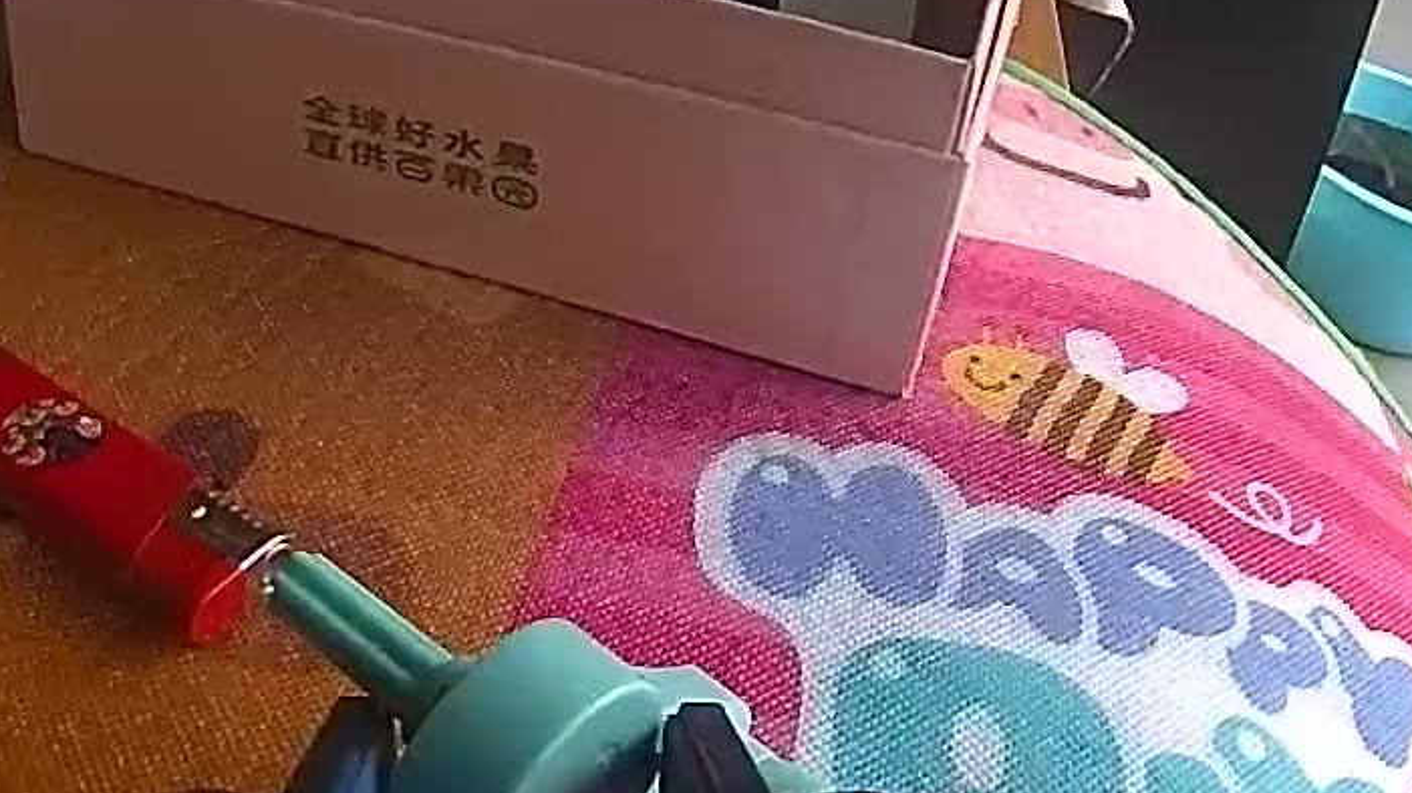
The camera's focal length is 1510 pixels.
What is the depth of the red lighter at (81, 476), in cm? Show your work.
Actual size ≈ 2.2 cm
Edge pixels: (39, 537), (118, 425)
Apparent size = √((118 − 39)² + (537 − 425)²) = 137 px
Depth = focal length × actual size / apparent size = 1510 × 2.2 / 137 = 24.2 cm
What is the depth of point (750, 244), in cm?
26.6
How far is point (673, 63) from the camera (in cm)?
25.4
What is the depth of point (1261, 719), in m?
0.217
